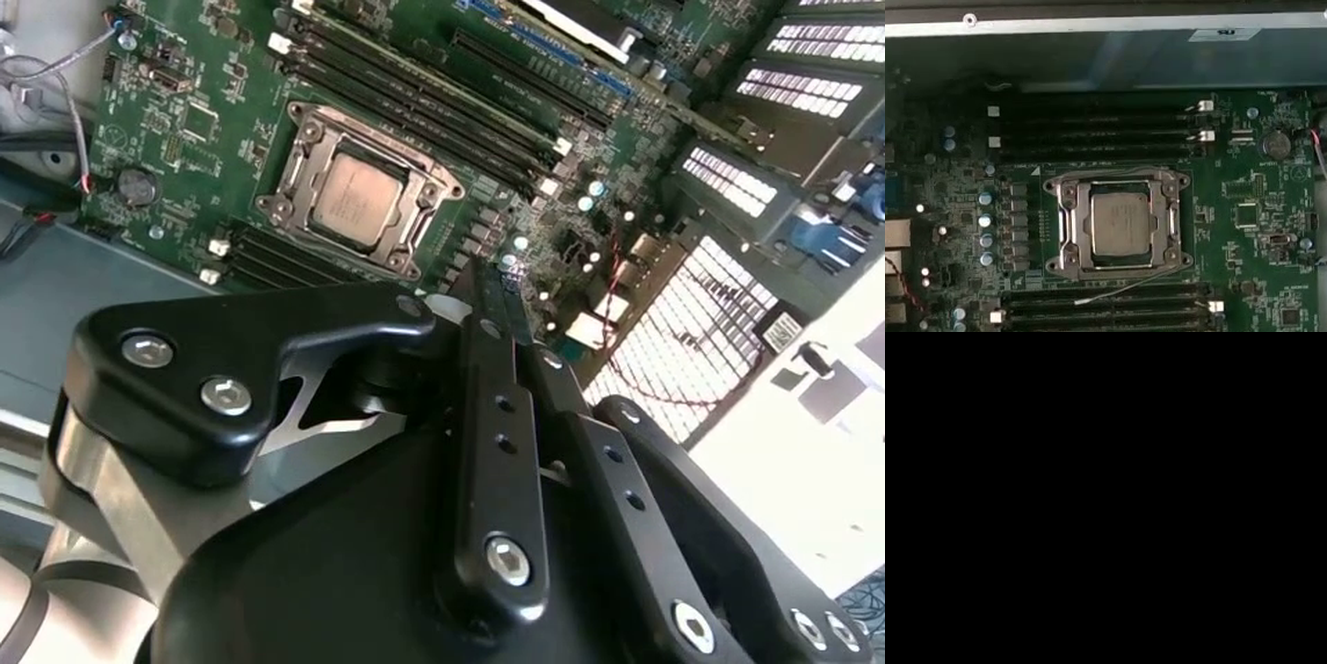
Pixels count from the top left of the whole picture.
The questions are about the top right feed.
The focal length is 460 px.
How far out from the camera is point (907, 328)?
0.294 m

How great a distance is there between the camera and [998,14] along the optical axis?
170 millimetres

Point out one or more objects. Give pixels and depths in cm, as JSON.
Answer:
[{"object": "motherboard", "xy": [1210, 249], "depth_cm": 33.3}, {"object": "cpu cover", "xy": [1171, 223], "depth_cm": 32.4}]

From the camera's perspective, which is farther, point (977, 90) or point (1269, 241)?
point (1269, 241)

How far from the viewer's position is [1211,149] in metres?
0.337

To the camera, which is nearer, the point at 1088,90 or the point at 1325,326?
the point at 1088,90

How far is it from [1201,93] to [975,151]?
163 millimetres

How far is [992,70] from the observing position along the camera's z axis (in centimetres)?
26.3

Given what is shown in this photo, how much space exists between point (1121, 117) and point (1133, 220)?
0.235ft

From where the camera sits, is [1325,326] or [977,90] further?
[1325,326]

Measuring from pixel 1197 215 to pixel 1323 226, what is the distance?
0.102 m

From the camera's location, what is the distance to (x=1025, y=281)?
12.24 inches

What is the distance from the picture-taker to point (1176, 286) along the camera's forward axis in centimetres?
32.5

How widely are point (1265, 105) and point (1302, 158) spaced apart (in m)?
0.047

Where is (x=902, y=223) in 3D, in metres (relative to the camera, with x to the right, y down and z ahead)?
(-0.127, 0.036, 0.273)

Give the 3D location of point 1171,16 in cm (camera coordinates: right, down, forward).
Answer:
(2.4, -5.6, 18.0)

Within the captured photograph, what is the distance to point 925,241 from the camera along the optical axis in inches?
11.86

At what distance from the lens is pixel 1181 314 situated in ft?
1.056
